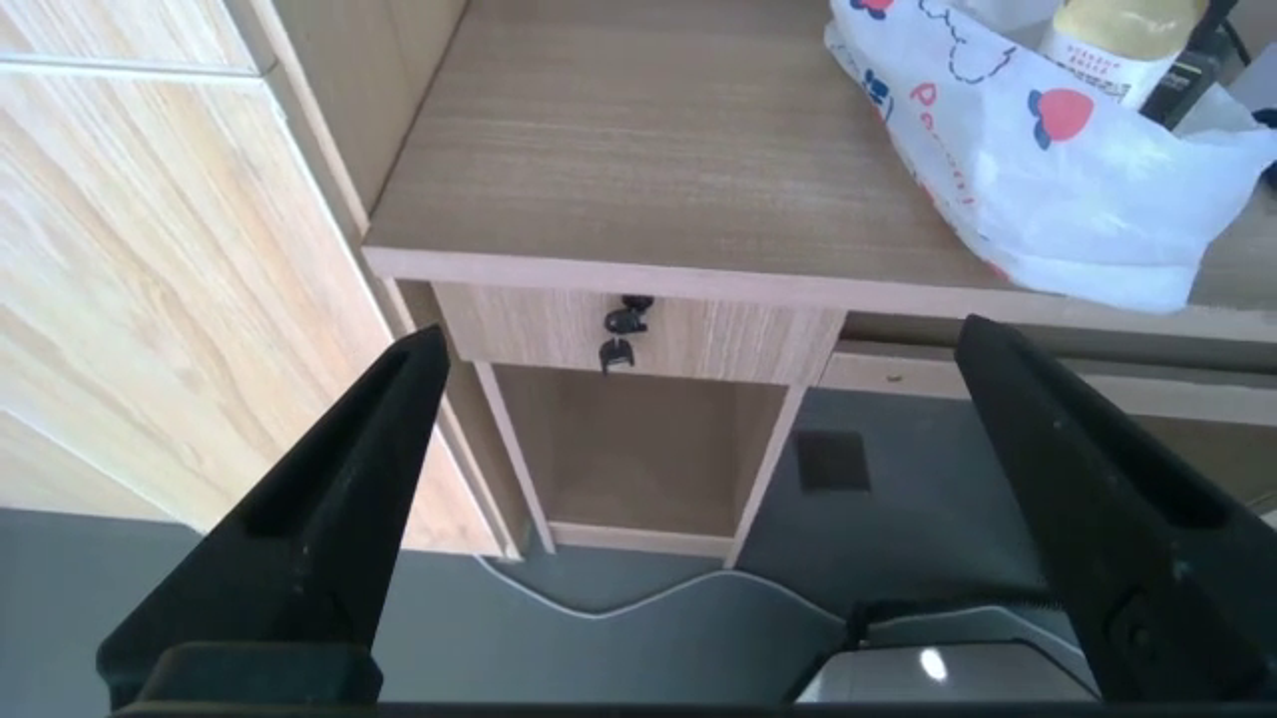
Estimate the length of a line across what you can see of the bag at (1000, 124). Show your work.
Real size: about 30.8 cm
Endpoints: (826, 34), (1216, 236)
Apparent size = sqrt((1216 - 826)^2 + (236 - 34)^2) = 439 px
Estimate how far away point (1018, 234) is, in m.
0.351
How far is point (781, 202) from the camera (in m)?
0.431
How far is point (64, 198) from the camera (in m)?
0.387
